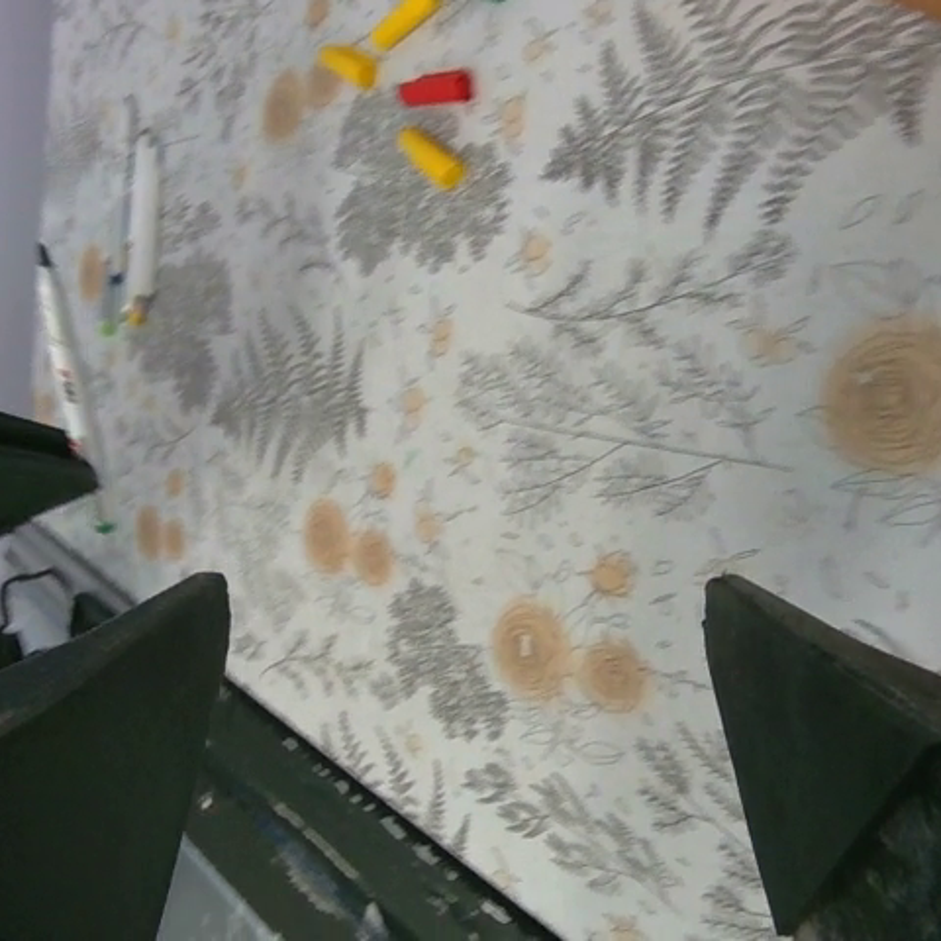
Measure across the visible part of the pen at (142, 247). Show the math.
True span ≈ 13.0 cm
Edges: (138, 324), (150, 133)
Span in pixels = √((150 − 138)² + (324 − 133)²) = 191 px
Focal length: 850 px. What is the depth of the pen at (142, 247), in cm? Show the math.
Depth = focal length × true span / span in pixels = 850 × 13.0 / 191 = 57.9 cm
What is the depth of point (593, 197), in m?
0.323
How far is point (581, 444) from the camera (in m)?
0.330
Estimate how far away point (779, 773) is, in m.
0.112
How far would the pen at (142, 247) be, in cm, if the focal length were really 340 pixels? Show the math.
Depth = focal length × true span / span in pixels = 340 × 13.0 / 191 = 23.1 cm
